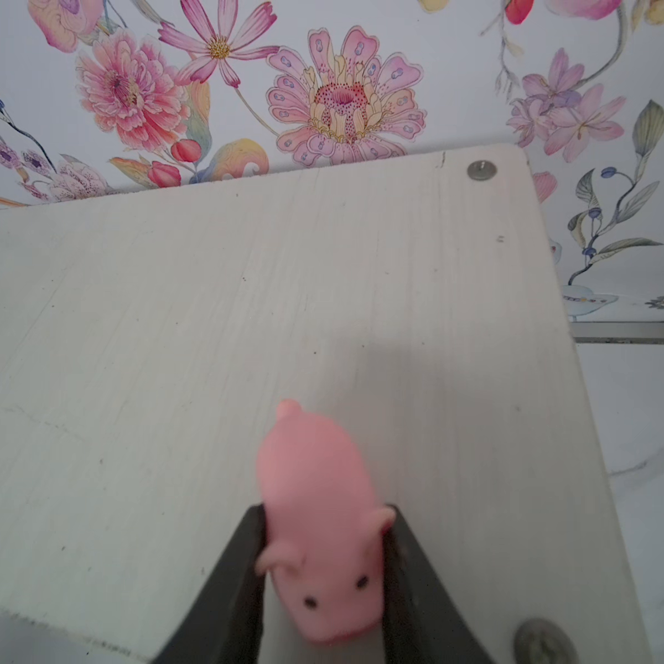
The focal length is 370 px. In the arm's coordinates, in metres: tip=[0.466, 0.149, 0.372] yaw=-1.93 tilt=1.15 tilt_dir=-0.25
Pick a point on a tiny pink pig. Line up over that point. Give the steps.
Tiny pink pig: at (317, 488)
Where the gripper would land: (323, 530)
Error right in the image ≈ 0.002 m
Error up in the image ≈ 0.006 m
Image right, in the arm's axes = (cos(yaw), sin(yaw)) = (cos(-1.93), sin(-1.93)) = (-0.352, -0.936)
Image up, in the arm's axes = (-sin(yaw), cos(yaw)) = (0.936, -0.352)
Move = error right · image right + error up · image up = 0.002 · (-0.352, -0.936) + 0.006 · (0.936, -0.352) = (0.005, -0.004) m
Target = tip + move = (0.466, 0.149) + (0.005, -0.004) = (0.471, 0.145) m
Distance to move = √(0.005² + (-0.004)²) = 0.006 m
Lined up before the move (within 0.02 m)? 0.006 < 0.02, so yes
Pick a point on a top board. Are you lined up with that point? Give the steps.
Top board: at (147, 373)
Where the gripper would land: (323, 530)
Error right in the image ≈ -0.077 m
Error up in the image ≈ 0.059 m
Image right, in the arm's axes = (cos(yaw), sin(yaw)) = (cos(-1.93), sin(-1.93)) = (-0.352, -0.936)
Image up, in the arm's axes = (-sin(yaw), cos(yaw)) = (0.936, -0.352)
Move = error right · image right + error up · image up = -0.077 · (-0.352, -0.936) + 0.059 · (0.936, -0.352) = (0.082, 0.051) m
Target = tip + move = (0.466, 0.149) + (0.082, 0.051) = (0.548, 0.200) m
Distance to move = √(0.082² + 0.051²) = 0.097 m
Lined up (within 0.02 m)? 0.097 ≥ 0.02, so no
